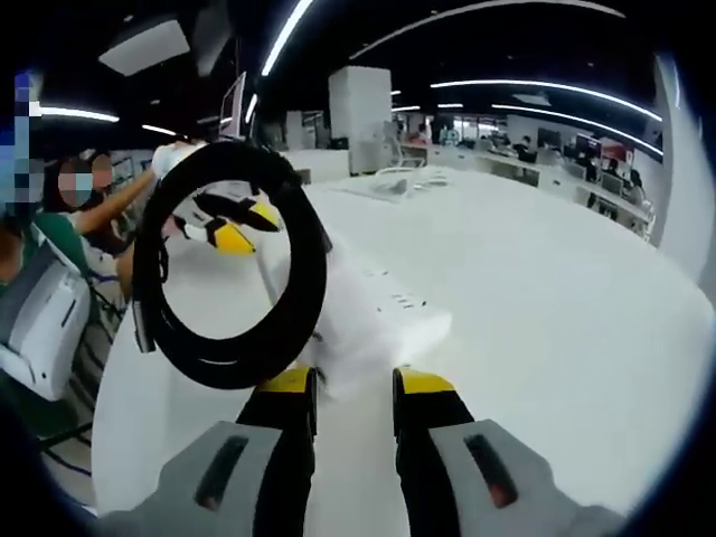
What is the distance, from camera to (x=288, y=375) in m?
0.095

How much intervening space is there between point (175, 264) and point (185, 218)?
94mm

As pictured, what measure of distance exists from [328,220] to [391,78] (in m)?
5.047

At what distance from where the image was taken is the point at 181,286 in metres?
0.231

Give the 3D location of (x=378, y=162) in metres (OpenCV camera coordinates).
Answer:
(0.416, -1.889, 3.925)

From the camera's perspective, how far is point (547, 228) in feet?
1.069

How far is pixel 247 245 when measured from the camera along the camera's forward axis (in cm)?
24.5

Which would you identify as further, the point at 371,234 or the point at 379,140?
the point at 379,140

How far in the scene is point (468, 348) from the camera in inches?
5.70

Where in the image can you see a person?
(75,192)

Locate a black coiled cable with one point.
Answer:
[228, 274]

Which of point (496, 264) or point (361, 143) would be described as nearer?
point (496, 264)

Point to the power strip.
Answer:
(397, 308)

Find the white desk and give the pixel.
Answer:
(558, 336)

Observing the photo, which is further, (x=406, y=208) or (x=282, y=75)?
(x=282, y=75)

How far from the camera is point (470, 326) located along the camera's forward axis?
0.163 m

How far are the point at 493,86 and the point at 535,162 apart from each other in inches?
109.62

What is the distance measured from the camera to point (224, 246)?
24.0 centimetres

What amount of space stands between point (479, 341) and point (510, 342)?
0.086ft

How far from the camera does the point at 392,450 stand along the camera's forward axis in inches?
3.64

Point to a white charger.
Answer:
[355,336]

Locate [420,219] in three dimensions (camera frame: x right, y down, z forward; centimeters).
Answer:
(10.2, -7.7, 36.0)
